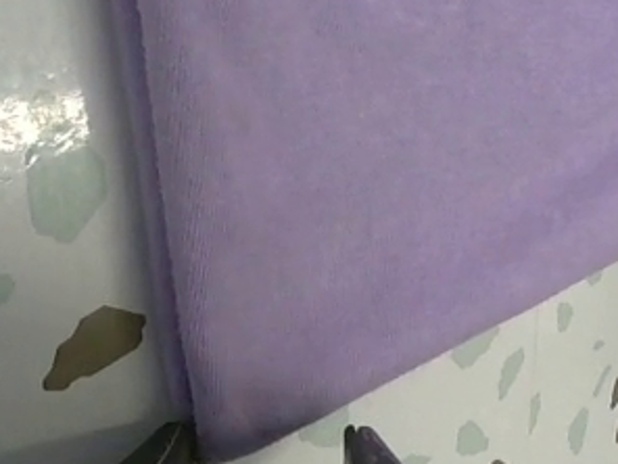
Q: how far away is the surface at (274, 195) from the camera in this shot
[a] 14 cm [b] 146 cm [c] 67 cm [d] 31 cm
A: [a]
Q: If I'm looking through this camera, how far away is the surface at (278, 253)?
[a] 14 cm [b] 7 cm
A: [a]
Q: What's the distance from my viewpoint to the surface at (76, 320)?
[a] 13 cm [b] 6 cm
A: [a]
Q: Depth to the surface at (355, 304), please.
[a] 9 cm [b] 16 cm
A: [b]
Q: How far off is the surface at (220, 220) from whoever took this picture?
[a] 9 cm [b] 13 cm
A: [b]
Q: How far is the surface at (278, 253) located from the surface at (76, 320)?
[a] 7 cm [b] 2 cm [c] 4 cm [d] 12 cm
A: [c]
